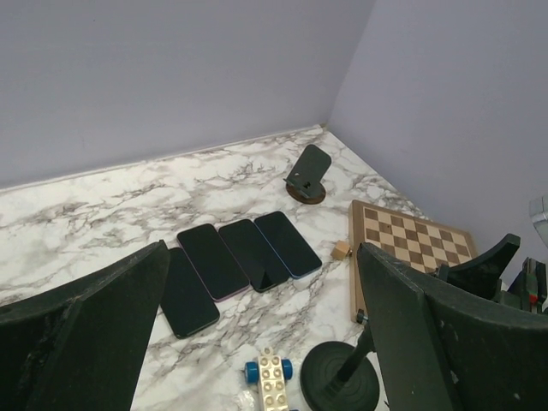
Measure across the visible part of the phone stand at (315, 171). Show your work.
True size ≈ 11.9 cm
Endpoints: (297, 199), (327, 154)
Size in the image = √((327 − 297)² + (199 − 154)²) = 54 px
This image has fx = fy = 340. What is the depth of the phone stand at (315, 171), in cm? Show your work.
Distance = focal length × true size ÷ size in the image = 340 × 11.9 ÷ 54 = 74.9 cm
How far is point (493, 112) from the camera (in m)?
0.679
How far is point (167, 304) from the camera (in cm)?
49.0
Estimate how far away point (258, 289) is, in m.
0.547
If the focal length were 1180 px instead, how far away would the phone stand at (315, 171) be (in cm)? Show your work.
Distance = focal length × true size ÷ size in the image = 1180 × 11.9 ÷ 54 = 260.0 cm
